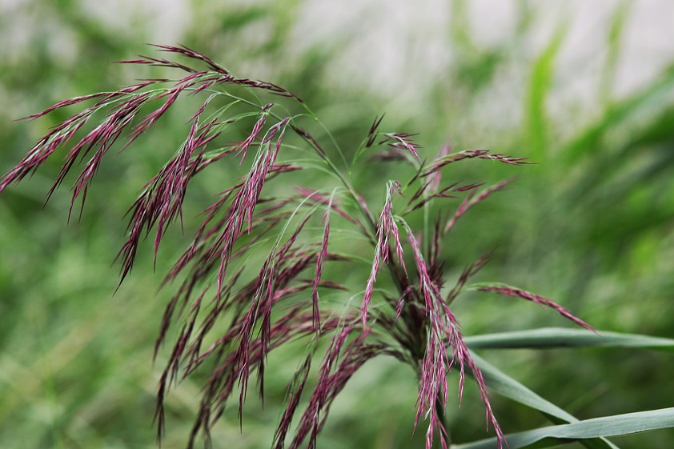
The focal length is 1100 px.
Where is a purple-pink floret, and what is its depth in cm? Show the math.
Pixel: (277, 262)
Endpoints: (66, 100), (501, 441)
Size in pixels = √((501 − 66)² + (441 − 100)²) = 553 px
Actual size ≈ 19.0 cm
Depth = focal length × actual size ÷ size in pixels = 1100 × 19.0 ÷ 553 = 37.8 cm
